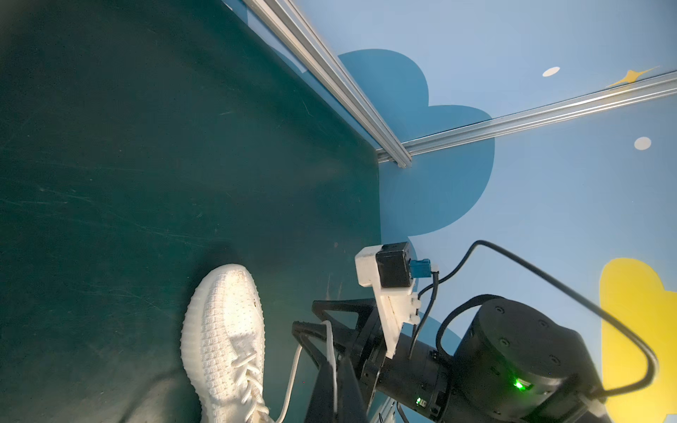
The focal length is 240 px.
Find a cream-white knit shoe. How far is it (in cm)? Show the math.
Position in the image: (222, 332)
Edge pixels: (180, 349), (264, 342)
Span in pixels = √((264 - 180)² + (349 - 342)²) = 84 px
Real span ≈ 8.4 cm
Depth = focal length · real span / span in pixels = 240 · 8.4 / 84 = 24.0 cm
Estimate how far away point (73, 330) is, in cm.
17.0
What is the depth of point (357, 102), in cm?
41.9
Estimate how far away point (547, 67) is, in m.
0.451
